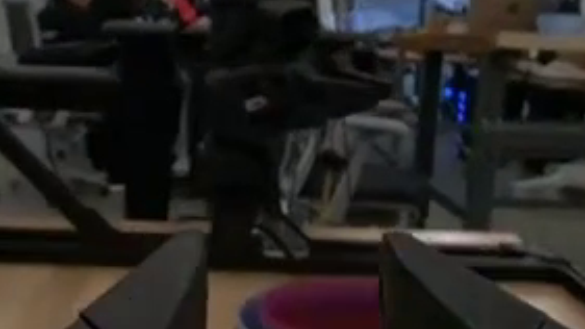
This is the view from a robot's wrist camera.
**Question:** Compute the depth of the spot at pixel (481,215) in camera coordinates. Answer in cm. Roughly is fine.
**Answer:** ~225 centimetres

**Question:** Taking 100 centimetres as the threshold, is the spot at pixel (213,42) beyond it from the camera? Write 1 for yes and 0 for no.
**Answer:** 0

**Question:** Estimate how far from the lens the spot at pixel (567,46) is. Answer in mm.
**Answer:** ~1988 millimetres

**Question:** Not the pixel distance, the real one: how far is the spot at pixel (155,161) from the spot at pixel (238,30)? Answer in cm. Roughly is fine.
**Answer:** ~43 centimetres

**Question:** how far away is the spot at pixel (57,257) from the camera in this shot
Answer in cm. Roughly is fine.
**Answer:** ~74 centimetres

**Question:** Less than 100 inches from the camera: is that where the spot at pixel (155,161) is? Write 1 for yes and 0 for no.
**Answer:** 1

